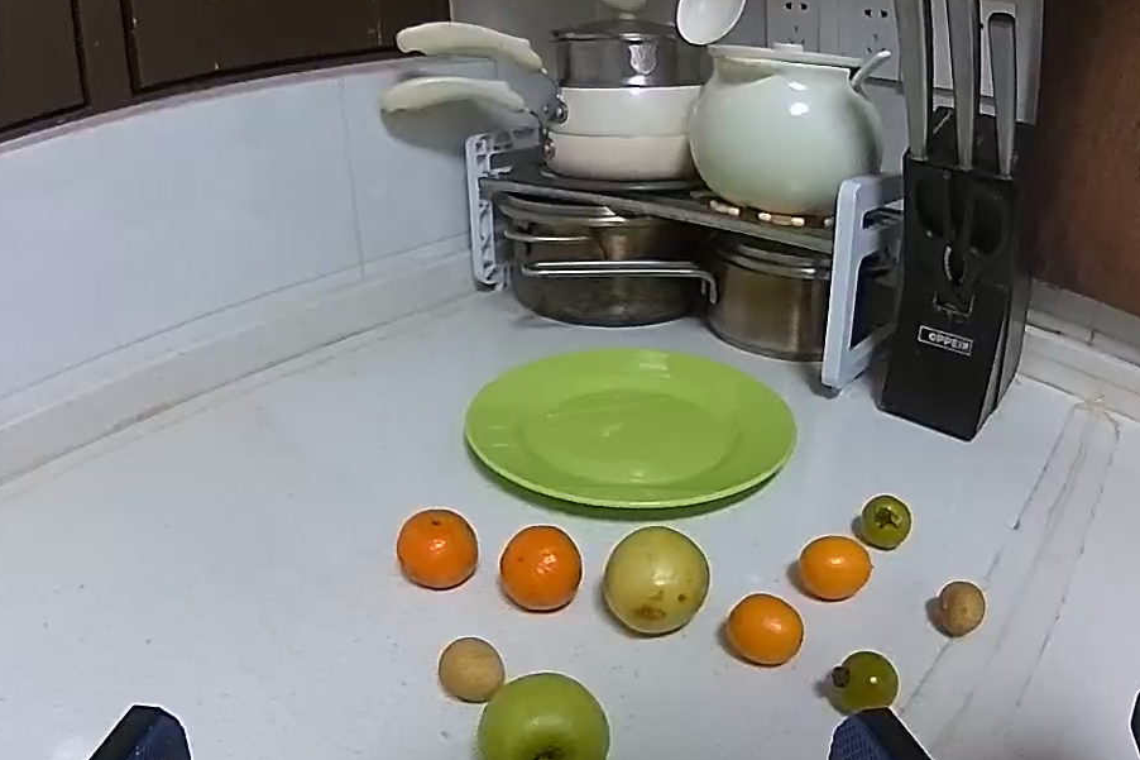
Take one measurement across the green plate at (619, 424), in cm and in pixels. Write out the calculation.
Physical size ≈ 22.0 cm
Edge pixels: (465, 429), (795, 429)
Size in the image = 795 - 465 = 330 px
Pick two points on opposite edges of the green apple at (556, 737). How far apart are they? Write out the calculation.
Physical size ≈ 4.8 cm
Edge pixels: (478, 737), (608, 737)
Size in the image = 608 - 478 = 130 px
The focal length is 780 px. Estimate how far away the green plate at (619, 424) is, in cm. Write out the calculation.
Depth = focal length * physical size / size in the image = 780 * 22.0 / 330 = 52.0 cm
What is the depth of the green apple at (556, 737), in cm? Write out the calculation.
Depth = focal length * physical size / size in the image = 780 * 4.8 / 130 = 28.8 cm
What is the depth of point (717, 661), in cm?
34.9
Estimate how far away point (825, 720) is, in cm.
31.3
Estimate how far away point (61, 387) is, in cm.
55.3
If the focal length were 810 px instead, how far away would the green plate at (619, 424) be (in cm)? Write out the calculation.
Depth = focal length * physical size / size in the image = 810 * 22.0 / 330 = 54.0 cm
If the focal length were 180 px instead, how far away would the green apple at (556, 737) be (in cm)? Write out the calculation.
Depth = focal length * physical size / size in the image = 180 * 4.8 / 130 = 6.6 cm
